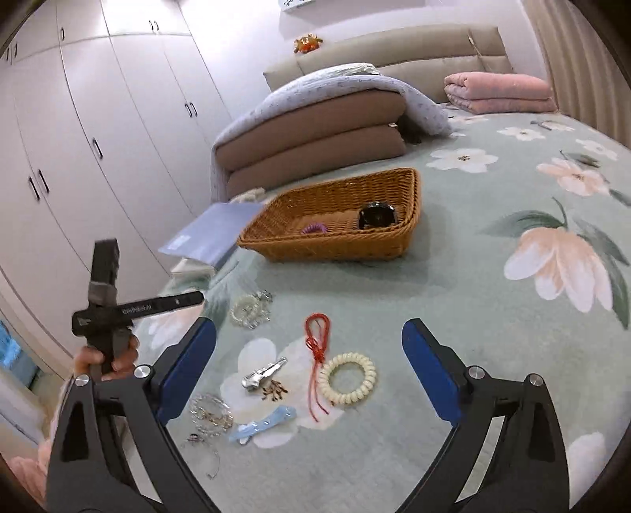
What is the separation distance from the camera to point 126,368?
209 mm

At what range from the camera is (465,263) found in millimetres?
255

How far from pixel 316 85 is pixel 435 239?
1.900 ft

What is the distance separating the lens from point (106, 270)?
0.206 meters

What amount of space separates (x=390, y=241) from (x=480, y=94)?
3.942ft

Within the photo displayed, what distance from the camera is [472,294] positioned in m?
0.218

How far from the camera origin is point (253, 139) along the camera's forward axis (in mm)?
704

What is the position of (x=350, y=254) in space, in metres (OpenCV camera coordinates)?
(0.058, 0.002, 0.328)

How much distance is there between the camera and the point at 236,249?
0.524 m

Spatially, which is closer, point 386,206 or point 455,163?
point 386,206

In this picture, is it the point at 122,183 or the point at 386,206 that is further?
the point at 122,183

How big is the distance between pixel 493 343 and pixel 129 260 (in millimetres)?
1370

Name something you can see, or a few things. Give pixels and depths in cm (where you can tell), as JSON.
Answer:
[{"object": "purple coil hair tie", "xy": [314, 228]}, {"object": "silver hair clip", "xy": [263, 374], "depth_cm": 24.1}, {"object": "blue clip", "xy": [262, 428], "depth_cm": 18.9}, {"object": "wicker basket", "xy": [316, 249]}, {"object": "black bangle", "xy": [377, 215]}, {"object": "cream coil hair tie", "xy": [347, 378]}]

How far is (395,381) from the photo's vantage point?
187 mm

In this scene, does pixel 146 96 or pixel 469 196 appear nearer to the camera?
pixel 469 196

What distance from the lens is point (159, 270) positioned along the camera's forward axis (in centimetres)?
117.0

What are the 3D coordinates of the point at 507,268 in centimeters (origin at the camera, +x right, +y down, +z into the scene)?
(23.8, 1.8, 21.7)

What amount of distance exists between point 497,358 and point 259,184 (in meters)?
0.777
